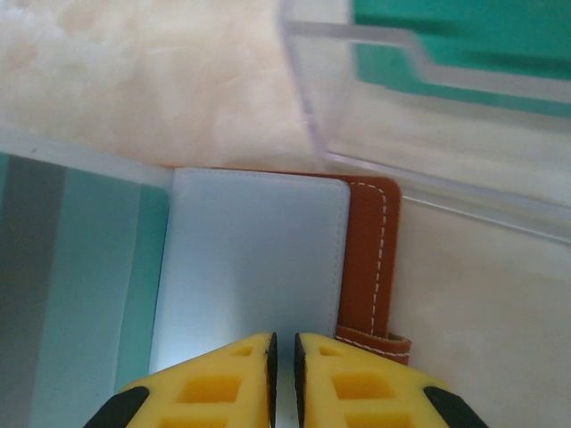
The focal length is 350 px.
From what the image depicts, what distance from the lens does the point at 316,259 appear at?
0.292ft

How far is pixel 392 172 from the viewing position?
0.097 meters

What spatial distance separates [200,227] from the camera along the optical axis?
10.2cm

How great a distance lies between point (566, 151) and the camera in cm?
8.2

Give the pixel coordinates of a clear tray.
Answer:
(446, 193)

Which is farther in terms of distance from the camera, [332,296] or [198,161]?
[198,161]

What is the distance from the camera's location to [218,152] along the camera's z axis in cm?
11.9

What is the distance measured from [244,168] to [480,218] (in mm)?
70

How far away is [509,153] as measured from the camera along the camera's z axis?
86 mm

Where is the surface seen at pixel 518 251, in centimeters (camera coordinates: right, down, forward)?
(5.7, 0.8, 8.5)

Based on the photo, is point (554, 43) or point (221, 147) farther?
point (221, 147)

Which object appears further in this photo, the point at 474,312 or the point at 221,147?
the point at 221,147

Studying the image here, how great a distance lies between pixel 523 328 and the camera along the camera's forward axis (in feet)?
0.272

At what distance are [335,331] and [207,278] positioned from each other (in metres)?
0.038

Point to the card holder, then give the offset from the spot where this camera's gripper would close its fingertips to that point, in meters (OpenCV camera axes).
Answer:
[260, 259], offset (-0.007, -0.024, 0.000)

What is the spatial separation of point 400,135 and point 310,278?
46 mm

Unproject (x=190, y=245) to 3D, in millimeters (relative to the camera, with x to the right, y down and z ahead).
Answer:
(-28, 8, 102)

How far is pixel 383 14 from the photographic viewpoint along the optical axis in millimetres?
73
